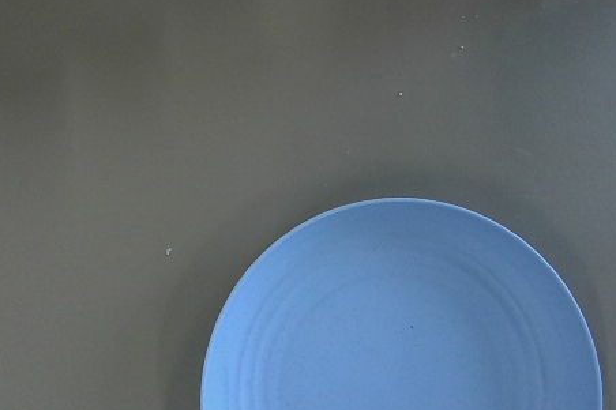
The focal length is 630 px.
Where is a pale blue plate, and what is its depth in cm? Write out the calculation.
Location: (402, 360)
Endpoints: (205, 356), (597, 356)
Span in pixels = 597 − 205 = 392 px
Physical span ≈ 22.7 cm
Depth = focal length × physical span / span in pixels = 630 × 22.7 / 392 = 36.5 cm
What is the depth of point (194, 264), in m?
0.385
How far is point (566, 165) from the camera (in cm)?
39.4
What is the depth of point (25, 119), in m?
0.390
